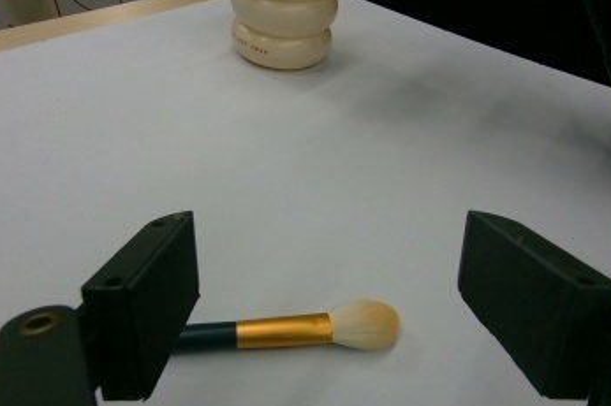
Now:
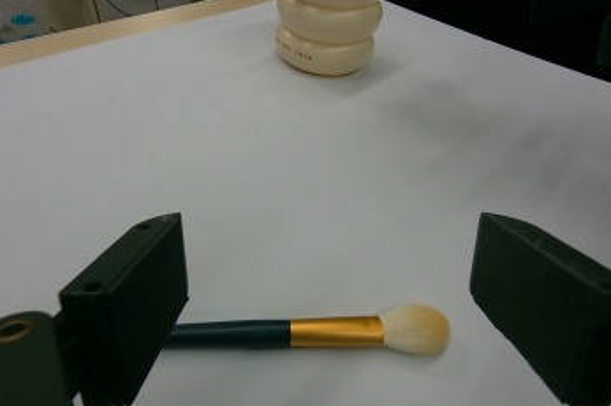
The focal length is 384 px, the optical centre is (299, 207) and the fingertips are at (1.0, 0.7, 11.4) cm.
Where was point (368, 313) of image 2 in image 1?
[319, 311]
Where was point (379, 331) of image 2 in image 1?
[327, 328]
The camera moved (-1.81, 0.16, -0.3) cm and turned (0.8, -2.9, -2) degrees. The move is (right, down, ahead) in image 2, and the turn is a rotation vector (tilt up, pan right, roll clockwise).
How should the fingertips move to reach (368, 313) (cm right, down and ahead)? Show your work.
Same point in image 1: (319, 311)
Lens distortion: small
Without the rotation = (319, 311) rotated by (-0.8, 2.9, 2) degrees = (335, 318)
Shift in x = 335 − 368 = -33 px
Pixels from centre = 335 − 299 = 36 px
Depth = (focal length × move right − pixels from centre × move ahead) ÷ shift = (384 × (-1.81) − 36 × (-0.3)) ÷ (-33) = (-695.04 − (-10.8)) ÷ (-33) = -684.24 ÷ (-33) = 20.7 cm
Right of the camera = (x − centre x) × depth ÷ focal length = (368 − 299) × 20.7 ÷ 384 = 3.7 cm
Down from the camera = (y − centre y) × depth ÷ focal length = (313 − 207) × 20.7 ÷ 384 = 5.7 cm
Offset = (right, down, depth) − fingertips = (3.7, 5.7, 20.7) − (1.0, 0.7, 11.4) = (2.7, 5.0, 9.3) cm
Between the fingers? no
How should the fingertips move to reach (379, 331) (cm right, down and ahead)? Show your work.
Same point in image 1: (327, 328)
Lens distortion: small
Without the rotation = (327, 328) rotated by (-0.8, 2.9, 2) degrees = (342, 336)
Shift in x = 342 − 379 = -37 px
Pixels from centre = 342 − 299 = 43 px
Depth = (focal length × move right − pixels from centre × move ahead) ÷ shift = (384 × (-1.81) − 43 × (-0.3)) ÷ (-37) = (-695.04 − (-12.9)) ÷ (-37) = -682.14 ÷ (-37) = 18.4 cm
Right of the camera = (x − centre x) × depth ÷ focal length = (379 − 299) × 18.4 ÷ 384 = 3.8 cm
Down from the camera = (y − centre y) × depth ÷ focal length = (331 − 207) × 18.4 ÷ 384 = 5.9 cm
Offset = (right, down, depth) − fingertips = (3.8, 5.9, 18.4) − (1.0, 0.7, 11.4) = (2.8, 5.2, 7.0) cm
Between the fingers? no
